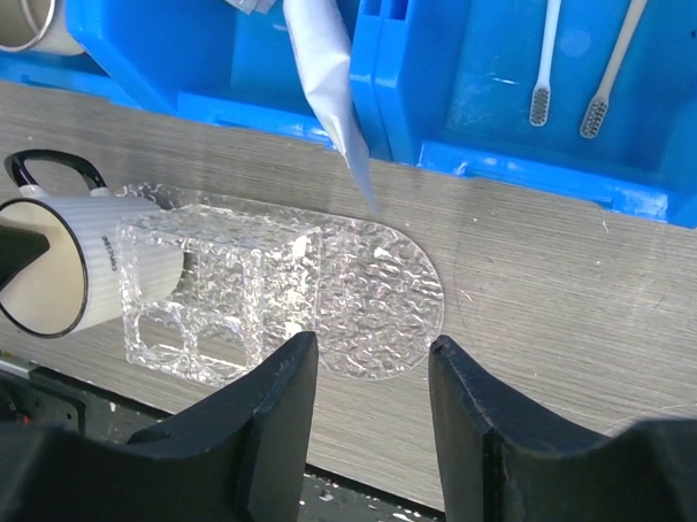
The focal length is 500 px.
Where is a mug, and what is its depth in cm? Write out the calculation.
Location: (61, 296)
Edges: (29, 333), (89, 163)
Apparent size = √((89 − 29)² + (333 − 163)²) = 180 px
Physical size ≈ 12.2 cm
Distance = focal length × physical size ÷ apparent size = 500 × 12.2 ÷ 180 = 33.9 cm
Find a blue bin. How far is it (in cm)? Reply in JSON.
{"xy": [190, 60], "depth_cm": 29.7}
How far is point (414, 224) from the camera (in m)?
0.333
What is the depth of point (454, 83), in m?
0.299
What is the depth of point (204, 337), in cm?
30.4
